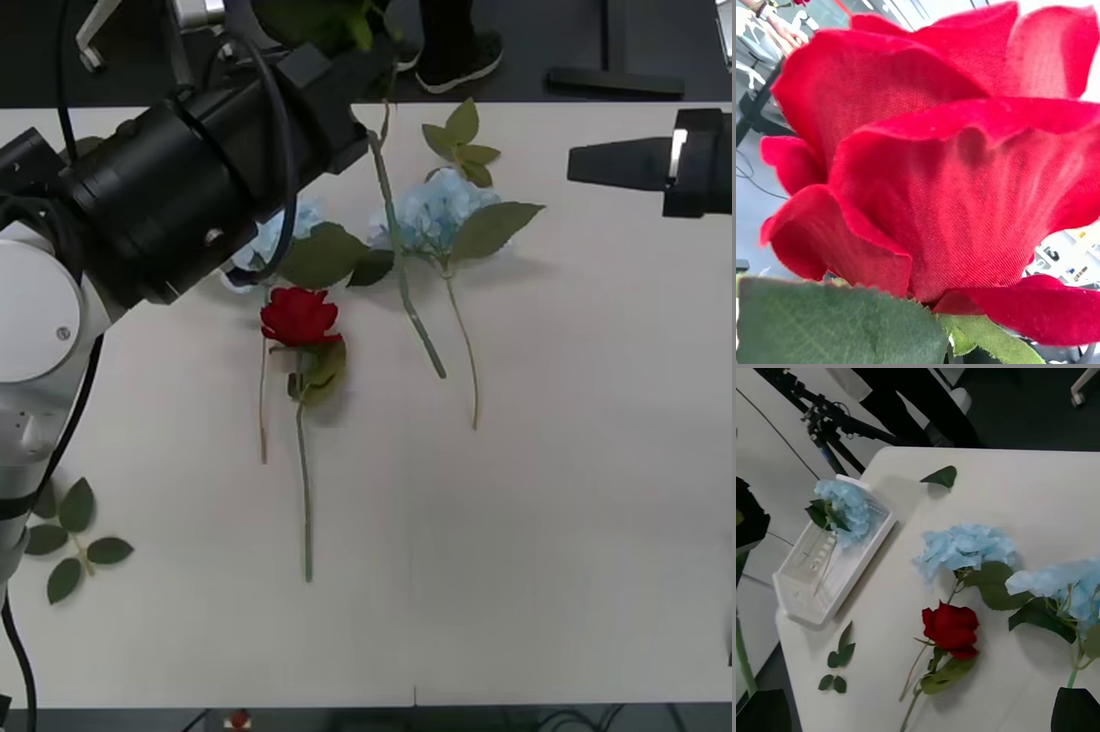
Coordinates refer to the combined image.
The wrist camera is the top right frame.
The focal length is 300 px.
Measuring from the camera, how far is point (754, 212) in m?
2.017

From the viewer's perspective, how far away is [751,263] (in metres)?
1.598

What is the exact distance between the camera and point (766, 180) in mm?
2467

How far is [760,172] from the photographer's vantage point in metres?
2.506
